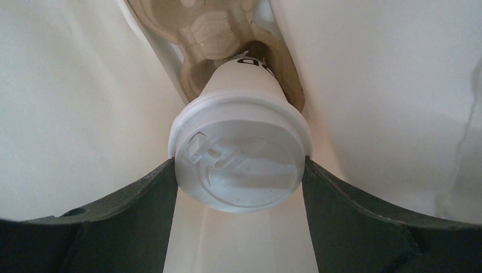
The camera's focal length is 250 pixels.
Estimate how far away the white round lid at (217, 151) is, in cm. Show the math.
True size ~ 7.9 cm
Endpoints: (169, 147), (304, 159)
Size in pixels = sqrt((304 - 169)**2 + (159 - 147)**2) = 136 px
Distance = focal length * true size / size in pixels = 250 * 7.9 / 136 = 14.5 cm
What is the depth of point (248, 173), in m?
0.146
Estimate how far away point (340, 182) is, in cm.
10.5
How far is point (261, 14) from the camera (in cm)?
22.9
